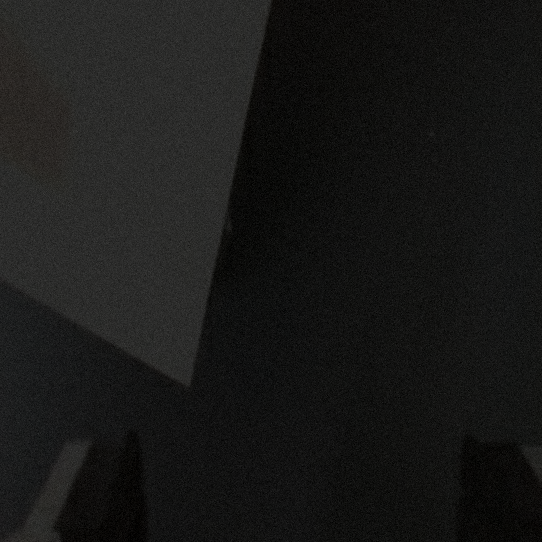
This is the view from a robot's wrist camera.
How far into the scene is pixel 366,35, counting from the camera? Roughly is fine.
14 centimetres.

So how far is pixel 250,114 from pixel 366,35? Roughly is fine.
5 centimetres.

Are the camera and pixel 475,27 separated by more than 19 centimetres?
No.

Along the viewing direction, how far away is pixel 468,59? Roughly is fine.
14 centimetres.

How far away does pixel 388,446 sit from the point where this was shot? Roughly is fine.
16 centimetres.

